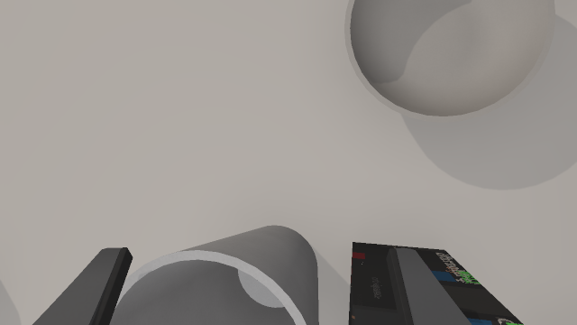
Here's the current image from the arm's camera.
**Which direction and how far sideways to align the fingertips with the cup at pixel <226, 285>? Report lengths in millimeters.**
Probably 26 millimeters left.

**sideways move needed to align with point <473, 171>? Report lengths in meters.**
0.113 meters right, more or less.

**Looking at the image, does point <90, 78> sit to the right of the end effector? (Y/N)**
N

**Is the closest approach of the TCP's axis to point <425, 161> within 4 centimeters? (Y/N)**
N

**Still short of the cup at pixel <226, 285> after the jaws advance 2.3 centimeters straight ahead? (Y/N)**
Y

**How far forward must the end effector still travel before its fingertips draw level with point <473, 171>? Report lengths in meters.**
Approximately 0.082 meters.

